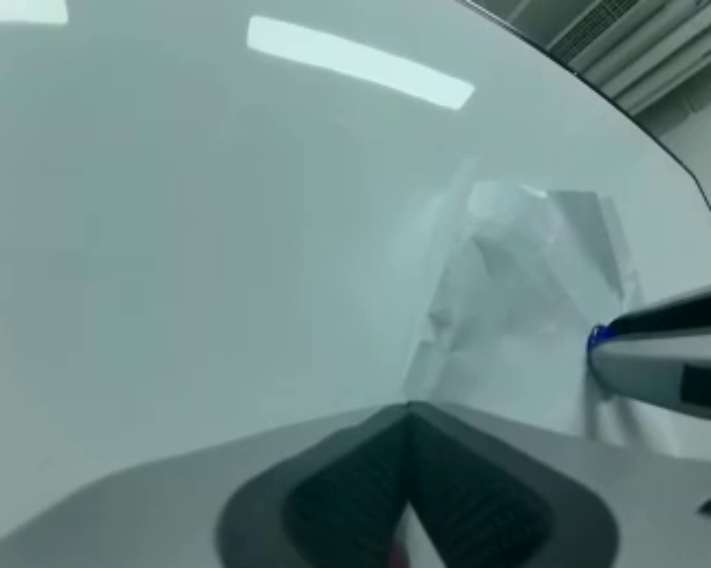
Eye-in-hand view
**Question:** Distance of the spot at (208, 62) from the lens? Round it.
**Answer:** 0.14 m

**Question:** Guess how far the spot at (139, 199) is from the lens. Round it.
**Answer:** 0.11 m

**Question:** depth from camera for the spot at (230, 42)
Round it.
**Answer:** 0.15 m

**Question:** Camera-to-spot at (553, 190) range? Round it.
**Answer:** 0.20 m

